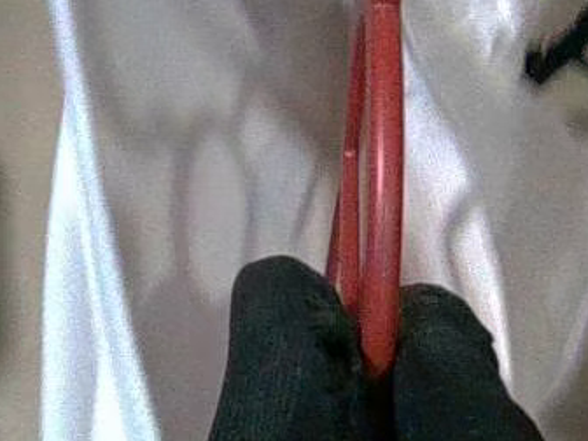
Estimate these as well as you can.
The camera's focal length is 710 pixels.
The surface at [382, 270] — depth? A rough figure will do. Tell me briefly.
In this image, the depth of the surface at [382, 270] is roughly 8 centimeters.

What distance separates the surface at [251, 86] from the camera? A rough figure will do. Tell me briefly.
The estimated depth of the surface at [251, 86] from the camera is 17 centimeters.

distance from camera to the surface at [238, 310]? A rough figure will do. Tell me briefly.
The surface at [238, 310] appears at a camera distance of 8 centimeters.

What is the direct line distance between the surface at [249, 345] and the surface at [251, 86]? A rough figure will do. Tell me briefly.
A string stretched from the surface at [249, 345] to the surface at [251, 86] would measure 11 centimeters.

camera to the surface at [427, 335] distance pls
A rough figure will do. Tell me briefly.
From the viewpoint of this photo, the surface at [427, 335] is 8 centimeters away.

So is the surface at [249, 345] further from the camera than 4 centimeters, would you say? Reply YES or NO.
YES.

